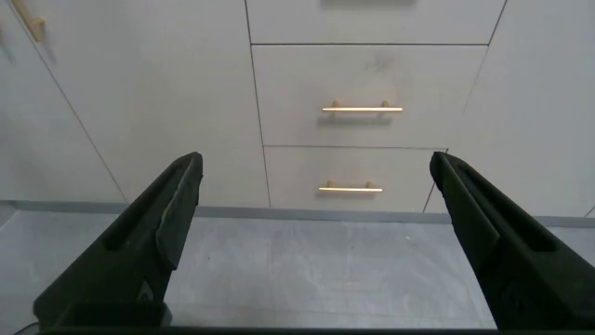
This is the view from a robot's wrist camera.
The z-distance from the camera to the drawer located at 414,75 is 54cm.
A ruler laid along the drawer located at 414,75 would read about 39cm.
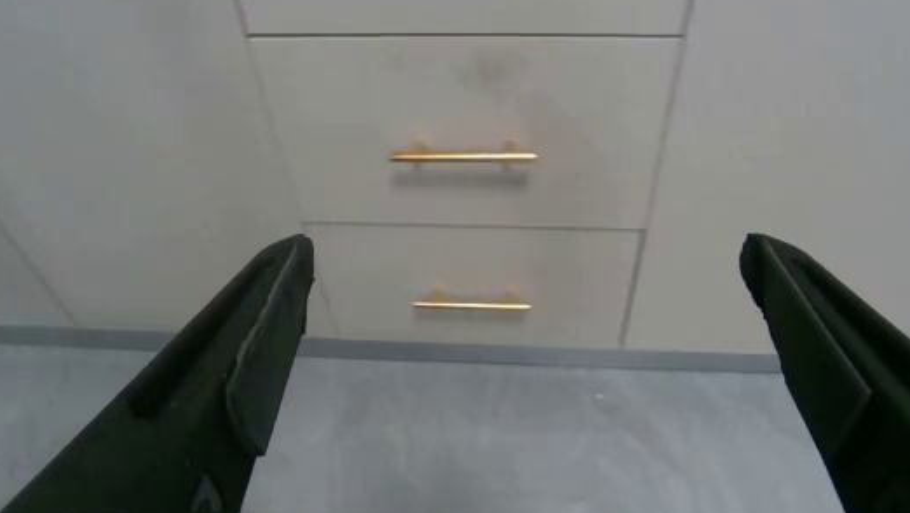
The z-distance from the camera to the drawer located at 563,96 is 54cm.
